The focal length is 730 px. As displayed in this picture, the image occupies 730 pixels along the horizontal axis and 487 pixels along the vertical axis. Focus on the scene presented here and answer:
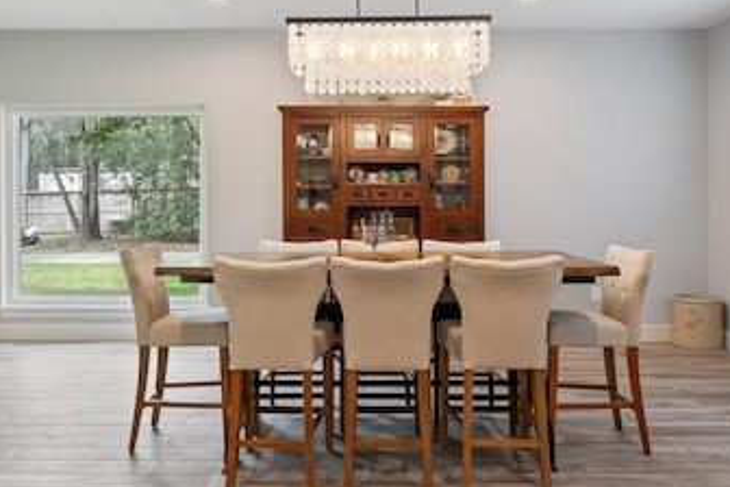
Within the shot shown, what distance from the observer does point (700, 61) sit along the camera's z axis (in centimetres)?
575

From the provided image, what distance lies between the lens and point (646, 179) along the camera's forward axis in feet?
18.9

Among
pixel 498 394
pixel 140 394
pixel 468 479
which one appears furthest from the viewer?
pixel 498 394

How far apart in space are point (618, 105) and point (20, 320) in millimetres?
5118

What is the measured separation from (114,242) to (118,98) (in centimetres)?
119

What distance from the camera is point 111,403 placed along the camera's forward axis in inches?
160

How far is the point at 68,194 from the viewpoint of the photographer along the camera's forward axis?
613 cm

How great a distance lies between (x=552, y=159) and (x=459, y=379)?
7.53ft

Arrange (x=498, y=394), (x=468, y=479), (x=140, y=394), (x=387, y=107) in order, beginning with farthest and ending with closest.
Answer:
1. (x=387, y=107)
2. (x=498, y=394)
3. (x=140, y=394)
4. (x=468, y=479)

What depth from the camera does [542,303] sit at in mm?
2741

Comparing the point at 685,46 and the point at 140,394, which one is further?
the point at 685,46

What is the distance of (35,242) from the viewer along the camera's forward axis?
6116mm

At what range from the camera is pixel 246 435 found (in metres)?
3.19

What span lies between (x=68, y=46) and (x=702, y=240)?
5331 millimetres

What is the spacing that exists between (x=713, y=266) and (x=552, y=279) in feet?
11.9

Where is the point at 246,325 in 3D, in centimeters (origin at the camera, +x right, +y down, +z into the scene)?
(-45, 31, 281)

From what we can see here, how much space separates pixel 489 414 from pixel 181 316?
5.42 feet

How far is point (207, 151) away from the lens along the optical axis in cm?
582

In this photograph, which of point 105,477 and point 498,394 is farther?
point 498,394

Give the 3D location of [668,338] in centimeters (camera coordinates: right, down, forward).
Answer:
(241, 75, 573)

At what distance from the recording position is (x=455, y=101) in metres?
5.44

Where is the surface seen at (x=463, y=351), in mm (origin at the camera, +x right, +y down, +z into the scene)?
(382, 412, 2791)

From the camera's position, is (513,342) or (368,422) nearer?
(513,342)
